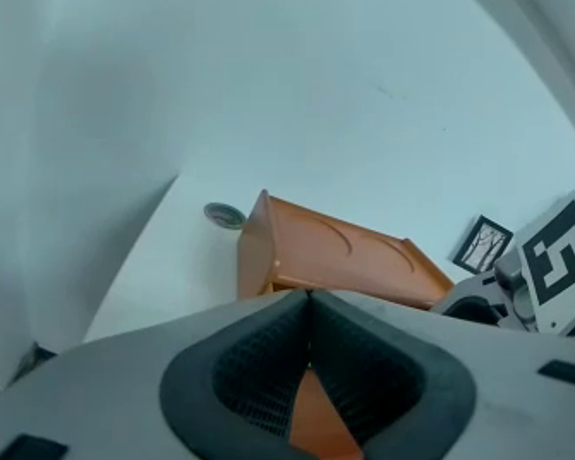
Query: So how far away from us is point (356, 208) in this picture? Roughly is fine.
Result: 55 cm
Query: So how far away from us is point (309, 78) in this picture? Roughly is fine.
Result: 40 cm
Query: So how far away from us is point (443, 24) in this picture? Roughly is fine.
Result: 36 cm
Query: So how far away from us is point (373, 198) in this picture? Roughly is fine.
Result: 55 cm
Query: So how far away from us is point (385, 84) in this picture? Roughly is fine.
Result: 42 cm
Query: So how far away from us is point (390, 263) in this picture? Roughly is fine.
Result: 33 cm
